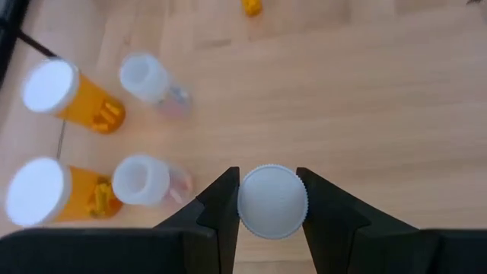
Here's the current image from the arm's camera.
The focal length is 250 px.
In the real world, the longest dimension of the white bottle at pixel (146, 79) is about 2.5 inches.
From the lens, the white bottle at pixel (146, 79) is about 6.9 inches away.
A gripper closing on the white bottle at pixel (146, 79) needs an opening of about 1.1 inches.
